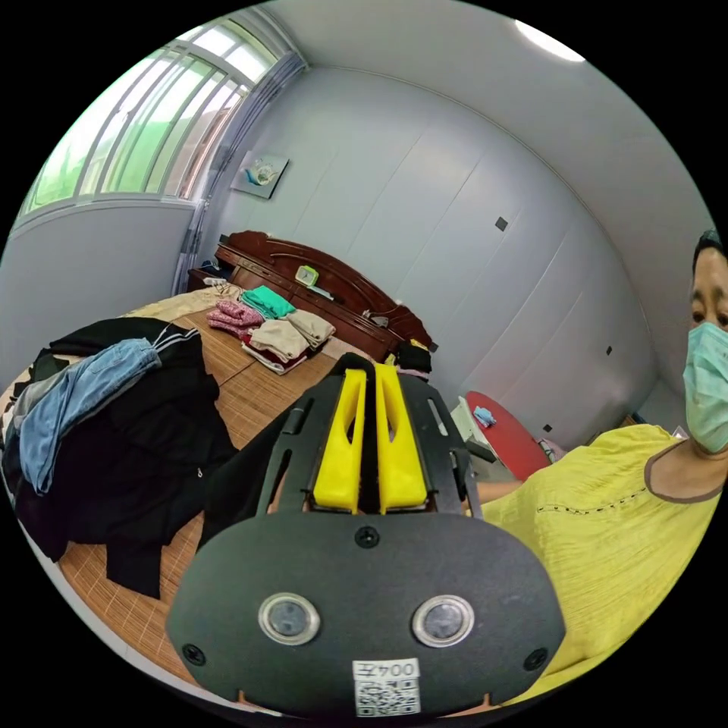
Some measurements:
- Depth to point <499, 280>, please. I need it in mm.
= 2148
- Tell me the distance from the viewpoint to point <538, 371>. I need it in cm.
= 247.1
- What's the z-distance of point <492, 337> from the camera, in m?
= 2.426
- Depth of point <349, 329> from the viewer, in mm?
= 2309
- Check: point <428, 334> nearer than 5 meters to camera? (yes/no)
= Yes.
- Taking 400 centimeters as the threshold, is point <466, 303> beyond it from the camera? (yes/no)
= No.
